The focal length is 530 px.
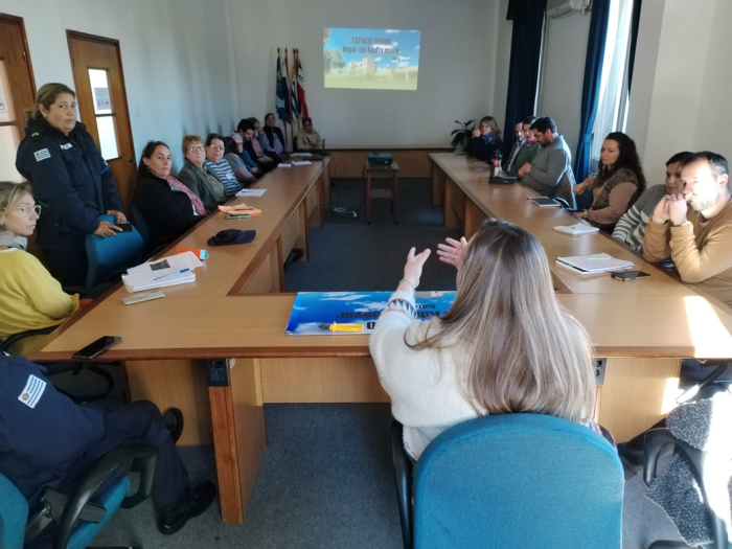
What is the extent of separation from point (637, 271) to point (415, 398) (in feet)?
4.80

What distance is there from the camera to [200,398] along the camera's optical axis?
6.84 ft

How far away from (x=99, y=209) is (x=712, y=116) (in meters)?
4.08

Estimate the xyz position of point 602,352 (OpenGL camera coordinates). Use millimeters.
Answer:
(669, -222, -1483)

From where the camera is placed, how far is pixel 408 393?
3.64 feet

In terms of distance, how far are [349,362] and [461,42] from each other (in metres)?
8.17

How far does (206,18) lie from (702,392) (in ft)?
25.2

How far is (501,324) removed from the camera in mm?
1031

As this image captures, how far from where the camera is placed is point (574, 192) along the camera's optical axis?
4.13 m

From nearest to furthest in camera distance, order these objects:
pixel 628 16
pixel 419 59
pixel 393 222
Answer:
1. pixel 628 16
2. pixel 393 222
3. pixel 419 59

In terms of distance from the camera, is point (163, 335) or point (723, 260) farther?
point (723, 260)

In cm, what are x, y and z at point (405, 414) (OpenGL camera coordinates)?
(9, -31, -115)

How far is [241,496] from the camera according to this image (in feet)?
5.79

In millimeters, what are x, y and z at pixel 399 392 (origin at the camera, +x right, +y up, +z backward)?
(73, -254, -1127)

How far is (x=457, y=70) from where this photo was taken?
29.5 ft

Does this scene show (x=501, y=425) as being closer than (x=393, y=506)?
Yes

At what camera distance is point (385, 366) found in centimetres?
117

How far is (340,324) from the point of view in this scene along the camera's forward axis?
1672 millimetres

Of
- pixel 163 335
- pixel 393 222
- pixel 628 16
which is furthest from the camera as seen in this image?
pixel 393 222

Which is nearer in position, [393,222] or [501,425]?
[501,425]

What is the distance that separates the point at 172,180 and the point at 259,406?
6.46 feet

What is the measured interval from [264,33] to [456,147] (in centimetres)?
376

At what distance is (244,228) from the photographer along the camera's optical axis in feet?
9.95
